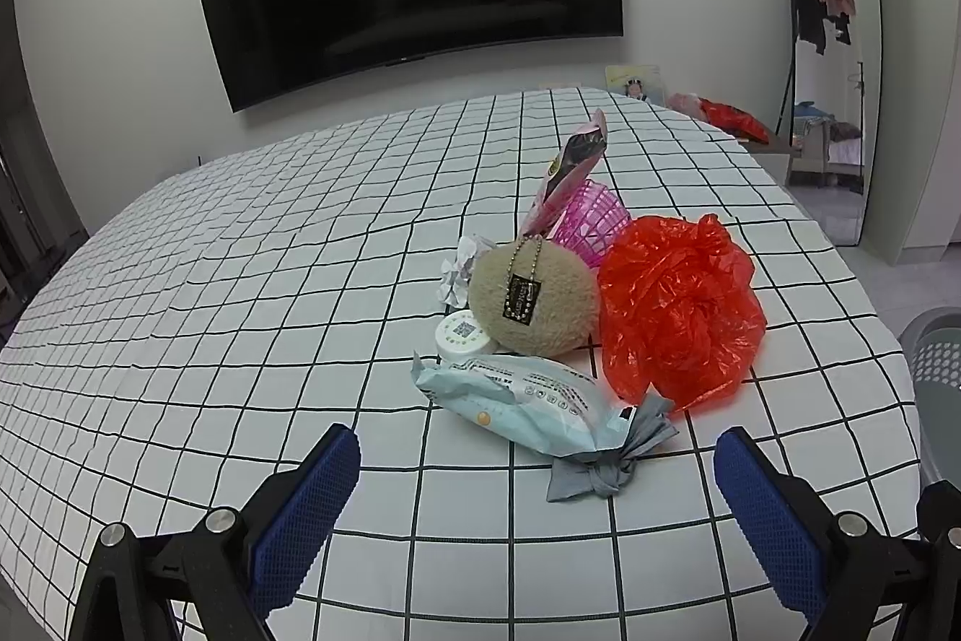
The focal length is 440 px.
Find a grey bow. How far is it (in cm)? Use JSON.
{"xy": [610, 465], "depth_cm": 19.1}
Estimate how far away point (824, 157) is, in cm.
131.9
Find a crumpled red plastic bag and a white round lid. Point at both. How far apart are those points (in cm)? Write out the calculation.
Crumpled red plastic bag: at (682, 313), depth ≈ 19.1 cm
White round lid: at (462, 335), depth ≈ 26.6 cm
Gap across the image ≈ 11.1 cm
Depth gap = 26.6 - 19.1 = 7.5 cm
Distance = sqrt(gap across the image^2 + depth gap^2) = sqrt(11.1^2 + 7.5^2) = 13.4 cm
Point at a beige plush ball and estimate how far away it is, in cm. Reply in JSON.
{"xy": [545, 302], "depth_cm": 23.1}
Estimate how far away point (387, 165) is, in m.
0.509
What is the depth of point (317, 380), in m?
0.263
